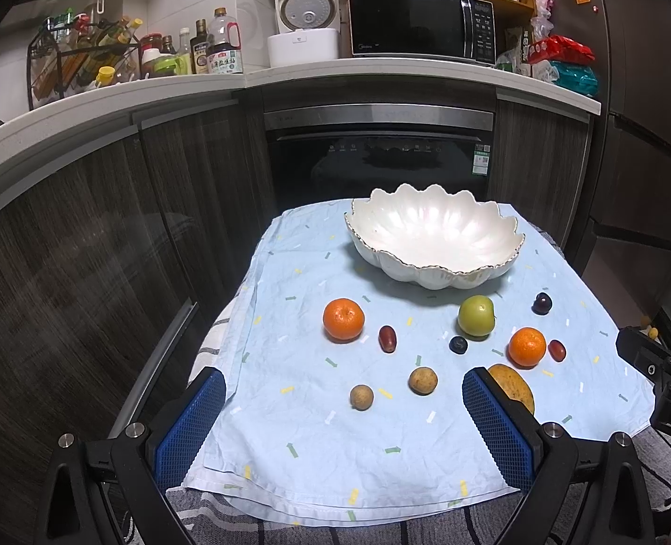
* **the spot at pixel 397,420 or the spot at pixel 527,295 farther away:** spot at pixel 527,295
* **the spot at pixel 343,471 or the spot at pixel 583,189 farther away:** spot at pixel 583,189
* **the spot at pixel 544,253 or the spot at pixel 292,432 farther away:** spot at pixel 544,253
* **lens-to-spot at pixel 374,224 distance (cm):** 50.1
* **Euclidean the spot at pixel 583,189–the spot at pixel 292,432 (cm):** 95.1
